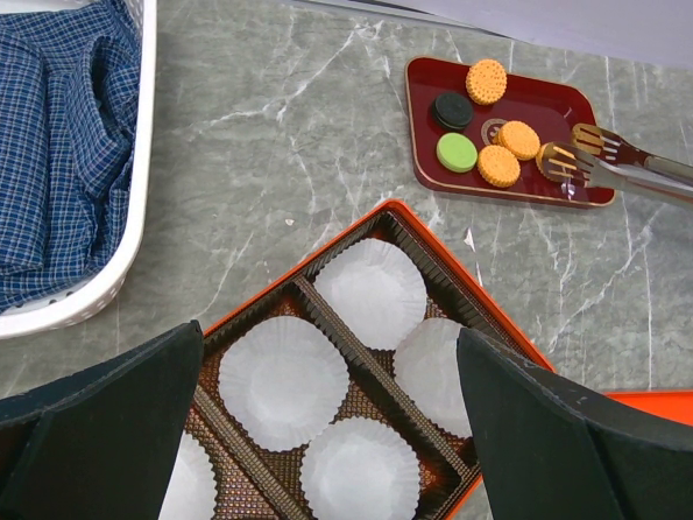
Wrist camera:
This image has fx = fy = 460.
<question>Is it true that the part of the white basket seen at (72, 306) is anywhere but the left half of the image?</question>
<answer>no</answer>
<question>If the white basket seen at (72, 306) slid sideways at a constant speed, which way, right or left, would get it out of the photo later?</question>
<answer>right</answer>
